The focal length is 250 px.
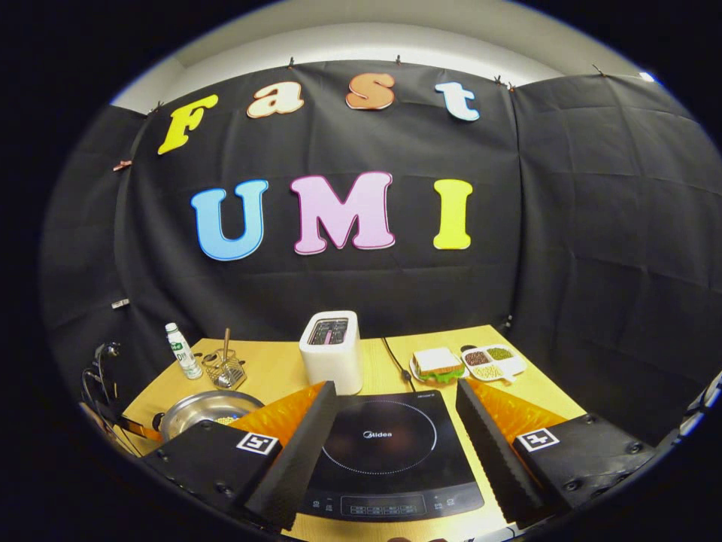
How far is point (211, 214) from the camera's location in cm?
76.3

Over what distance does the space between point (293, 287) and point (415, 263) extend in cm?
45.8

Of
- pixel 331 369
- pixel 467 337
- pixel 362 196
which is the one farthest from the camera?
pixel 362 196

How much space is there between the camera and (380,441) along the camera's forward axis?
309 mm

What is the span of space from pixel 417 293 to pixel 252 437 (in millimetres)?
873

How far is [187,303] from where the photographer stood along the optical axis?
0.806 m

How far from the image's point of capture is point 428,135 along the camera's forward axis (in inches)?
30.59

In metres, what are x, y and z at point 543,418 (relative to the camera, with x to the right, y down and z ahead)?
(0.079, 0.077, 0.065)

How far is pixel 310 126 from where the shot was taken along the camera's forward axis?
73.5cm

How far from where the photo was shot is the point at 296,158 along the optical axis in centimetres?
76.2

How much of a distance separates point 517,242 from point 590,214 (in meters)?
0.387

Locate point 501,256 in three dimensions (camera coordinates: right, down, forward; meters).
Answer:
(0.593, -0.075, 0.904)

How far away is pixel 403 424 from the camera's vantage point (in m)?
0.348

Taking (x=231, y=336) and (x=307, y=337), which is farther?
(x=231, y=336)

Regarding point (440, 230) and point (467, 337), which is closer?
point (467, 337)

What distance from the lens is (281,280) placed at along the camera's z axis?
0.849m

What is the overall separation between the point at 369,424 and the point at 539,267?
92.9 centimetres

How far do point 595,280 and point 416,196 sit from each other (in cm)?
76.8

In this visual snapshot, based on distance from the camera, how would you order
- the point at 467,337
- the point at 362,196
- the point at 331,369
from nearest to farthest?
the point at 331,369 → the point at 467,337 → the point at 362,196

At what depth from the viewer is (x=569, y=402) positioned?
0.301 m

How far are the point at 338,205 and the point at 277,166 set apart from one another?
0.955ft

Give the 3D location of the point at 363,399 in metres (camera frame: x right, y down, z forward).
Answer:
(-0.003, 0.298, 0.434)
